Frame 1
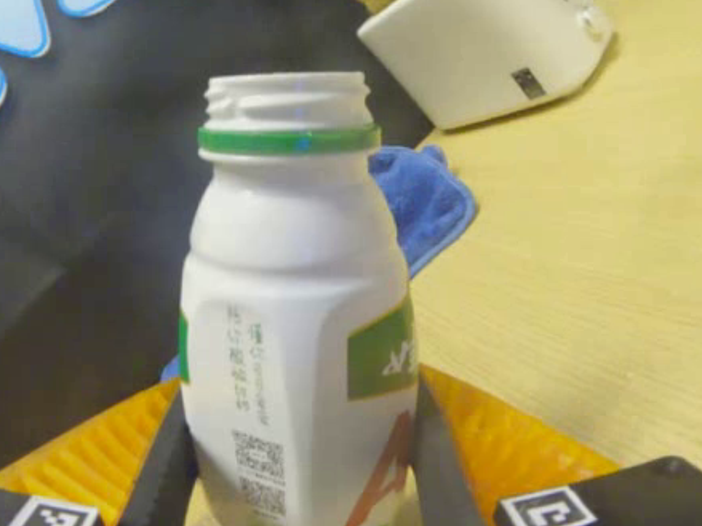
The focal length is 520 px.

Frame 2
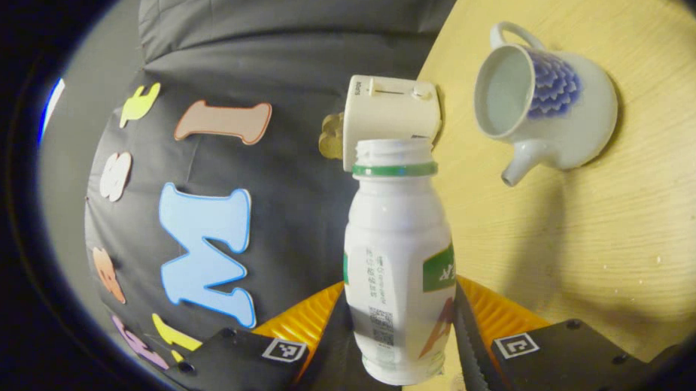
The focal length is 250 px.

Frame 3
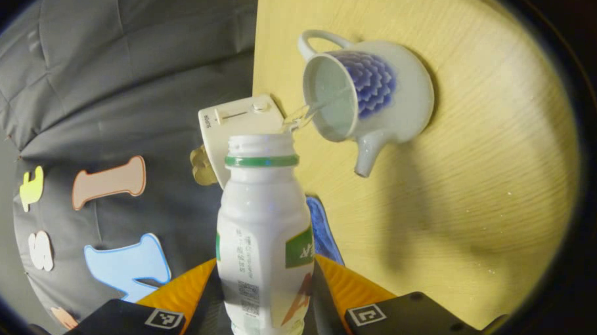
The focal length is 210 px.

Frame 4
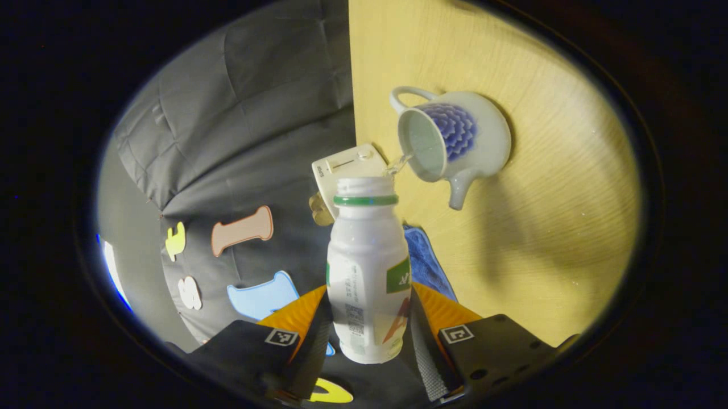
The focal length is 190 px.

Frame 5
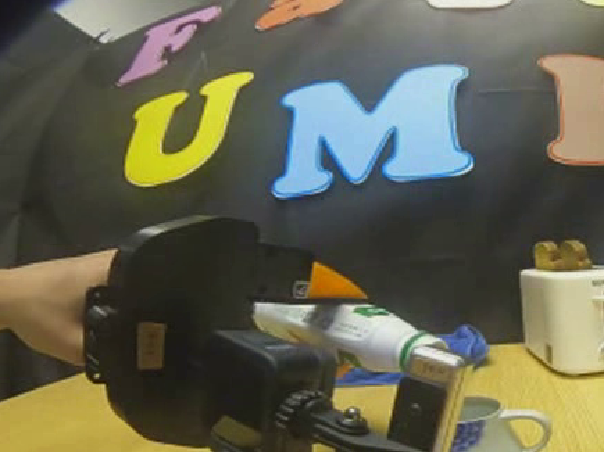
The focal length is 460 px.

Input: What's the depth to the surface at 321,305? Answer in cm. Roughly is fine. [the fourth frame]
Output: about 10 cm
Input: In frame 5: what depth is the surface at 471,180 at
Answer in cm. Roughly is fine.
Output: about 71 cm
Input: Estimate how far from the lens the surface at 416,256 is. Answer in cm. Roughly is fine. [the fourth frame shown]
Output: about 37 cm
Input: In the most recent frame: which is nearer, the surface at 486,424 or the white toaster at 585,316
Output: the surface at 486,424
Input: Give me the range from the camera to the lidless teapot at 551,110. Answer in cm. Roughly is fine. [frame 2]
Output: about 8 cm
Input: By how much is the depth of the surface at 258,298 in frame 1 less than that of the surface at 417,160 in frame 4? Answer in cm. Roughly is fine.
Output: 5 cm
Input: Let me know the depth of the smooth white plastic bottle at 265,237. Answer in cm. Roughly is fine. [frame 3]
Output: about 9 cm
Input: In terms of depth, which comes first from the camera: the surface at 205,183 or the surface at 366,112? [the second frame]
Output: the surface at 366,112
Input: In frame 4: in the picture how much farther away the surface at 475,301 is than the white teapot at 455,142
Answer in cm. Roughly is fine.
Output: about 14 cm
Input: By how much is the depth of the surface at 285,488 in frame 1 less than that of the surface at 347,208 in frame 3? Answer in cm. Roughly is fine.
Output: 18 cm
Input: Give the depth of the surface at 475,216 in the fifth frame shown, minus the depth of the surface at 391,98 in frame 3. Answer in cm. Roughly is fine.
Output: 60 cm
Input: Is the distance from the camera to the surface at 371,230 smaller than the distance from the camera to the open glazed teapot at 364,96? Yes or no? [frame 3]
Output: no
